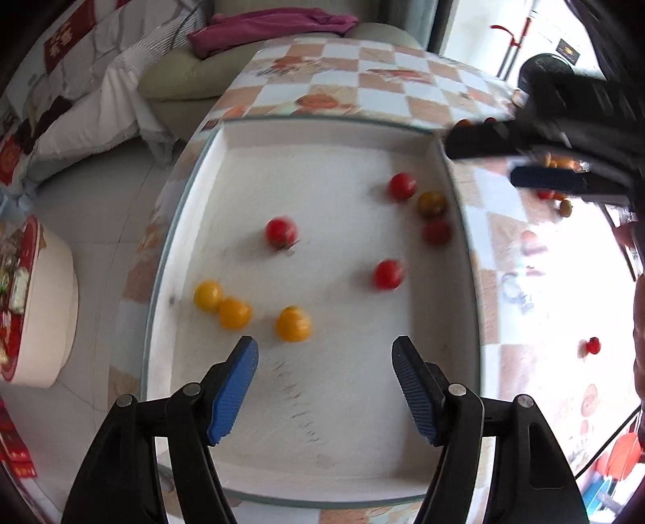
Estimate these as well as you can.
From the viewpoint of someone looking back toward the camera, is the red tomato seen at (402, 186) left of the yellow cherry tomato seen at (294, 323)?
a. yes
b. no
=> a.
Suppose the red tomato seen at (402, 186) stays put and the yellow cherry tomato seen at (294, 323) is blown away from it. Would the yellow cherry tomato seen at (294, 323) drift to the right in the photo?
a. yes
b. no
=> b.
